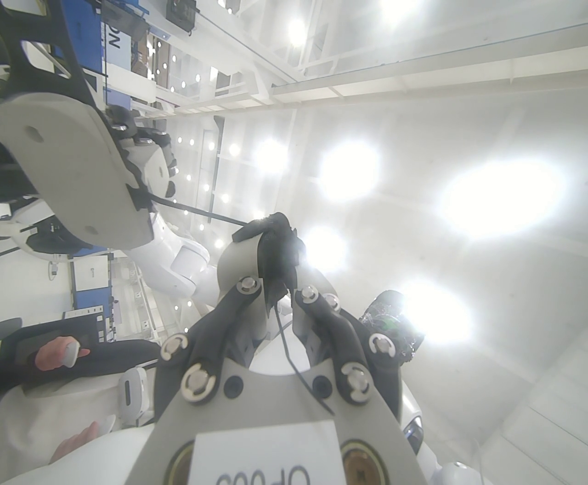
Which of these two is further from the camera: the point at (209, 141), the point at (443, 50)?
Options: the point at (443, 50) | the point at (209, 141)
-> the point at (209, 141)
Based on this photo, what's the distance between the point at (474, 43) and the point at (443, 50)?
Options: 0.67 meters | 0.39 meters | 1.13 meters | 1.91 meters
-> 0.39 meters
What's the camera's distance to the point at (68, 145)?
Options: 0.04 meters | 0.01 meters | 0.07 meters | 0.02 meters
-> 0.07 meters
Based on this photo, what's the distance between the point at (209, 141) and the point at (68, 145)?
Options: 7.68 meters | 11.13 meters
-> 7.68 meters
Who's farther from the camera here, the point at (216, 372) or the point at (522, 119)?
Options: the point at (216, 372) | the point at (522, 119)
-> the point at (522, 119)
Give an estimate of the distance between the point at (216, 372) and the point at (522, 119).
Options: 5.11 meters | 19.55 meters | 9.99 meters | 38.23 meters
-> 5.11 meters
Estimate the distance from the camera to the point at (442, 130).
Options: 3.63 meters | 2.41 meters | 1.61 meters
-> 3.63 meters
